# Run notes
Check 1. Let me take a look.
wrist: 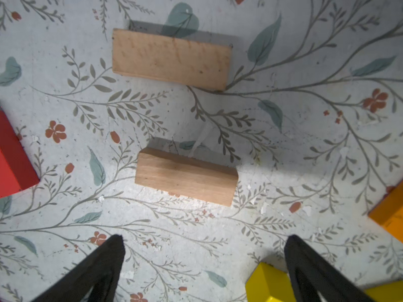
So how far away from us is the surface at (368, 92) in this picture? The camera is 4.6in from the surface at (368, 92).
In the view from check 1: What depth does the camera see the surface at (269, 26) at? Its depth is about 4.4in.
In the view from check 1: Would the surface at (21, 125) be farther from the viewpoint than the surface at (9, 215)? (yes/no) no
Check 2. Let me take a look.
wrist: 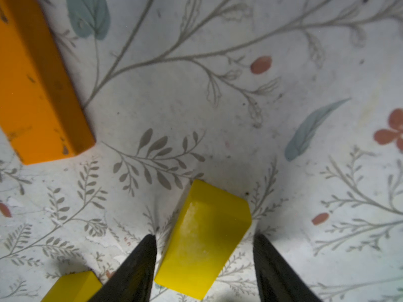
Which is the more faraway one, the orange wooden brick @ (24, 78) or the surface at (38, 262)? Farther: the surface at (38, 262)
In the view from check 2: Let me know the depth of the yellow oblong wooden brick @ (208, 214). Depth: 2.9in.
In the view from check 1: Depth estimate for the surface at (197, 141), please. I'd say 5.3in.
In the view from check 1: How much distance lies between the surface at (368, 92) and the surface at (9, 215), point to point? That's roughly 12.3in.
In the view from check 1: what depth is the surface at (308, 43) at That's 4.4in.
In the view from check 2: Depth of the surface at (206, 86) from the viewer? Close to 2.8in.
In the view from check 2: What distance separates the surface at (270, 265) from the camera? I'd estimate 2.9in.
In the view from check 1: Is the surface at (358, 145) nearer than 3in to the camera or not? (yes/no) no
